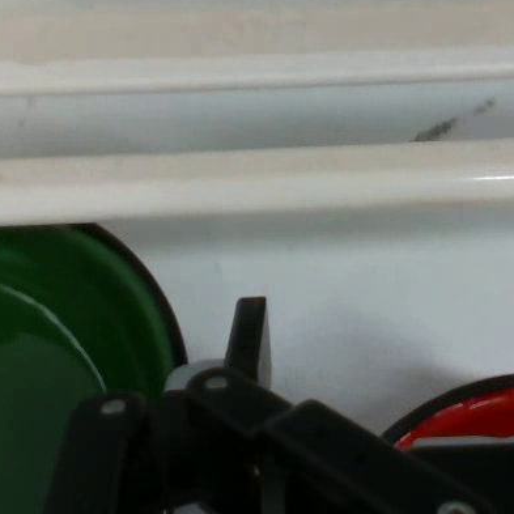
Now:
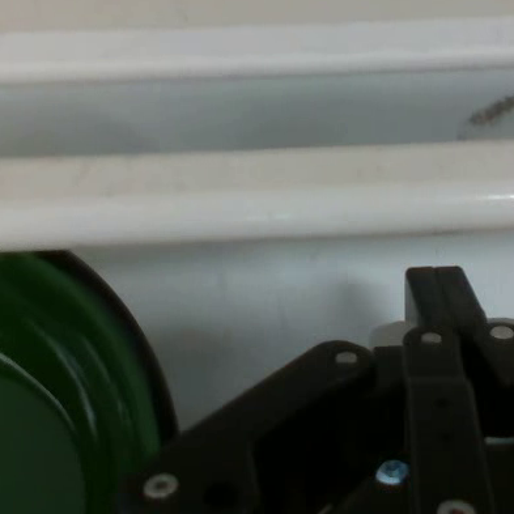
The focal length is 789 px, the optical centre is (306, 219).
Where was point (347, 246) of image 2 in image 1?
[317, 238]
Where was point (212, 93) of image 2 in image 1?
[208, 119]
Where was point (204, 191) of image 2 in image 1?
[209, 177]
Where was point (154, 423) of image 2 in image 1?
[170, 353]
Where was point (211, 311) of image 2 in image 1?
[208, 291]
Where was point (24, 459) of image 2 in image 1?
[59, 404]
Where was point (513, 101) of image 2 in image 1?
[448, 125]
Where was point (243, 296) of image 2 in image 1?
[234, 278]
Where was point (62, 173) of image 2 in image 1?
[103, 165]
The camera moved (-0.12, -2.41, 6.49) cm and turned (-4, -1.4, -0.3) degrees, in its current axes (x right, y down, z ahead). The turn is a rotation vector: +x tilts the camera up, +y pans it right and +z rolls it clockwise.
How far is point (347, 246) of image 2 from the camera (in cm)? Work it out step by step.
Same point in image 1: (317, 238)
Lens distortion: small
Without the rotation = (317, 238) rotated by (4, 1.4, 0.3) degrees = (336, 183)
Parallax in y = 183 - 246 = -63 px
Pixels from centre = 183 - 219 = -36 px
Depth = (focal length * move down - pixels from centre * move ahead) / parallax = (789 * (-2.41) - (-36) * 6.49) / (-63) = (-1901.49 - (-233.64)) / (-63) = -1667.85 / (-63) = 26.5 cm
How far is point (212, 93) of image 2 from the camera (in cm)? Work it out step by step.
Same point in image 1: (208, 119)
Lens distortion: small
Without the rotation = (208, 119) rotated by (4, 1.4, 0.3) degrees = (227, 62)
Parallax in y = 62 - 93 = -31 px
Pixels from centre = 62 - 219 = -157 px
Depth = (focal length * move down - pixels from centre * move ahead) / parallax = (789 * (-2.41) - (-157) * 6.49) / (-31) = (-1901.49 - (-1018.93)) / (-31) = -882.56 / (-31) = 28.5 cm
